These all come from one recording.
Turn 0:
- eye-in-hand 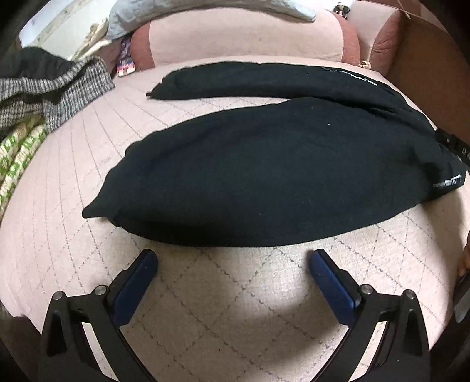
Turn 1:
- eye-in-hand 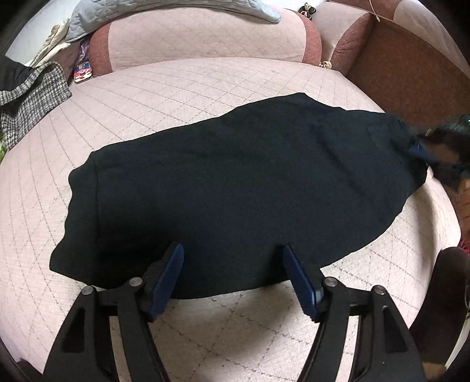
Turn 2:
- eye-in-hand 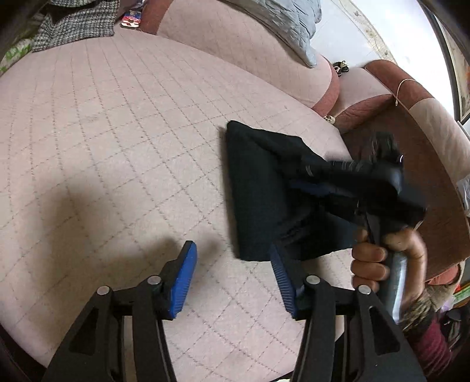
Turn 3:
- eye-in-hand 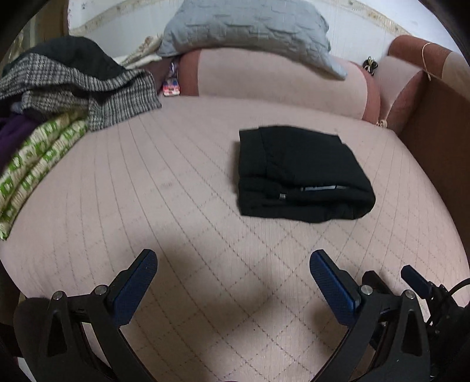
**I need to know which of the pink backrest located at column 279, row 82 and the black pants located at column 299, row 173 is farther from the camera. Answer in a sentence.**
That's the pink backrest.

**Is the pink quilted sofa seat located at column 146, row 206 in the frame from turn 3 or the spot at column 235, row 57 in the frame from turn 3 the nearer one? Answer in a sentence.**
That's the pink quilted sofa seat located at column 146, row 206 in the frame from turn 3.

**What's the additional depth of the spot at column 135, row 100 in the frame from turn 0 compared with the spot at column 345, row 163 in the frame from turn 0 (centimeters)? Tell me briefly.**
By about 12.1 centimeters.

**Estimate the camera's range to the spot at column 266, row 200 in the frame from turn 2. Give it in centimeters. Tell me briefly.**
About 19.9 centimeters.

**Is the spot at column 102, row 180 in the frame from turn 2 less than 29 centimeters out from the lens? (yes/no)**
Yes

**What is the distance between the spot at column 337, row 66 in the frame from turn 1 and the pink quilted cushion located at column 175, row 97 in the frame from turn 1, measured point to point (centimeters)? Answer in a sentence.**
It comes to 68.2 centimeters.

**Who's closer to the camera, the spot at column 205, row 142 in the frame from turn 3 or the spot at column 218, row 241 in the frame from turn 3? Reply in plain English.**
The spot at column 218, row 241 in the frame from turn 3, it seems.

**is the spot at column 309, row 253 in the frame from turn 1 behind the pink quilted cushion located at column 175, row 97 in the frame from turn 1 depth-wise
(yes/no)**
No

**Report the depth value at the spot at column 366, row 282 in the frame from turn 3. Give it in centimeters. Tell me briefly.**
Looks like 12.2 centimeters.

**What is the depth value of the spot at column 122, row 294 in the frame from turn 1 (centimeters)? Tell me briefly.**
Somewhere near 6.0 centimeters.

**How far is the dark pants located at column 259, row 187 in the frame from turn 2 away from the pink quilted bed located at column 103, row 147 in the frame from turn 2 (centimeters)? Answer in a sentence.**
It's about 17.5 centimeters.

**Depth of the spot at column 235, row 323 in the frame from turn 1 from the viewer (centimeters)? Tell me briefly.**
Maybe 9.9 centimeters.

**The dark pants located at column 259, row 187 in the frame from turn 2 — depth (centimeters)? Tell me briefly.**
Approximately 20.1 centimeters.

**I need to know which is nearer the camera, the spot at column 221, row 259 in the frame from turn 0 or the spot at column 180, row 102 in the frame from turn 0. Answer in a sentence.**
The nearer one is the spot at column 221, row 259 in the frame from turn 0.

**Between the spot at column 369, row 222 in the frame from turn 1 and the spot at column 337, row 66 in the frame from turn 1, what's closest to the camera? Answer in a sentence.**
The closer one is the spot at column 369, row 222 in the frame from turn 1.

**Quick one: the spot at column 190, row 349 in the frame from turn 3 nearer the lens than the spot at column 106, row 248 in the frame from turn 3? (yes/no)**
Yes

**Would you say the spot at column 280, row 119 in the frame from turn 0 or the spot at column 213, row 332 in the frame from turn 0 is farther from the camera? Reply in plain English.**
the spot at column 280, row 119 in the frame from turn 0

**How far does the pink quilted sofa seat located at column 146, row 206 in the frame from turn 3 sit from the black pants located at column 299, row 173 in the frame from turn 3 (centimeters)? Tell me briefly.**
Roughly 20.7 centimeters.

